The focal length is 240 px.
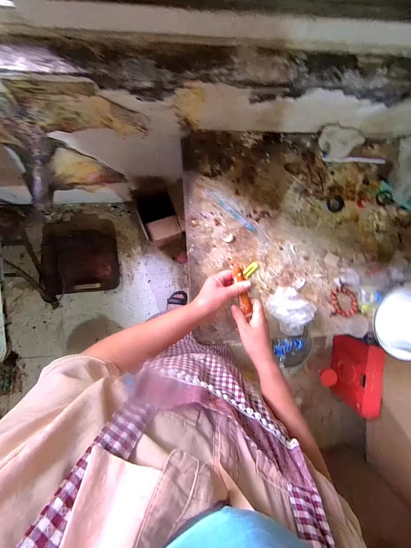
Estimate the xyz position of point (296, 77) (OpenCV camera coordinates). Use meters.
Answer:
(0.171, -0.371, 0.447)

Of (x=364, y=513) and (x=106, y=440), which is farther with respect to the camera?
(x=364, y=513)

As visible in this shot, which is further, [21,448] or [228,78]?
[228,78]

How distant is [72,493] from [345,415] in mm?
1827

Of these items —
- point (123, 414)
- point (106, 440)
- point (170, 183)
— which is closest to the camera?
point (106, 440)

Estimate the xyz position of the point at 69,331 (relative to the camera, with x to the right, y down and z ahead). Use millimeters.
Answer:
(-760, 320, 1329)

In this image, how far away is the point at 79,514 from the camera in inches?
5.90

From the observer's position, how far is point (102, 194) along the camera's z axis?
1.272 metres

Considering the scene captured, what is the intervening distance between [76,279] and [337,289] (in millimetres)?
1157

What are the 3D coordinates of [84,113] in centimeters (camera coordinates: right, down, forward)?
(-26.3, -35.1, 51.8)

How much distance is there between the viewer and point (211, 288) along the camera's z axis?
17.44 inches

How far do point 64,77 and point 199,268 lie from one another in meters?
0.450

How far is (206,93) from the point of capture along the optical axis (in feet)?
1.568

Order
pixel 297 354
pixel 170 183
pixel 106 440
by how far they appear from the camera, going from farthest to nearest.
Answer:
1. pixel 297 354
2. pixel 170 183
3. pixel 106 440

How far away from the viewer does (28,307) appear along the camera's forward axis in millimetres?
1292

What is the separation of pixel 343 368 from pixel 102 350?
1482mm

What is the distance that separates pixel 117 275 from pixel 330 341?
136.5 centimetres

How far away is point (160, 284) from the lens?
1.354 metres

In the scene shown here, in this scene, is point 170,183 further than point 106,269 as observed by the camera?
No

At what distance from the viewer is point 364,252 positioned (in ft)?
2.230

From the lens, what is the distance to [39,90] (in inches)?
17.63

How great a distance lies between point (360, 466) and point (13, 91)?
89.60 inches

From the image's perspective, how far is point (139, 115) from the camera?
1.743 ft
